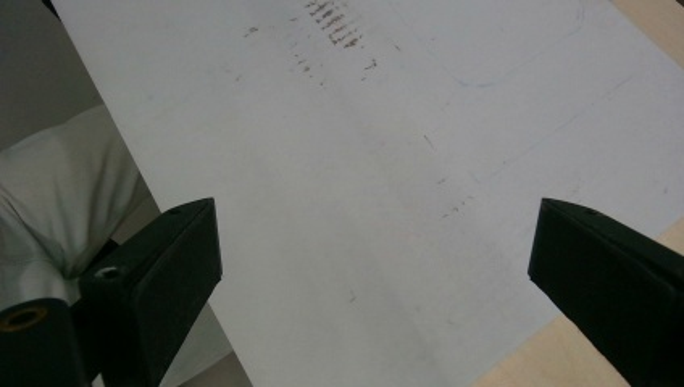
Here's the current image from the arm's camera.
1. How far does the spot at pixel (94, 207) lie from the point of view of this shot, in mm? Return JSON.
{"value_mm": 470}
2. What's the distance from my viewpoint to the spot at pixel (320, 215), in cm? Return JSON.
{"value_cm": 30.6}
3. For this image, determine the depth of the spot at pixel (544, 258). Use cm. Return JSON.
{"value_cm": 9.0}
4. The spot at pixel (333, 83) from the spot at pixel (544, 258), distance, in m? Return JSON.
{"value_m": 0.289}
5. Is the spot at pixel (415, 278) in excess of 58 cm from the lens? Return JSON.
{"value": false}
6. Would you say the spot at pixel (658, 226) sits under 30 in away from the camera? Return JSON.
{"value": true}
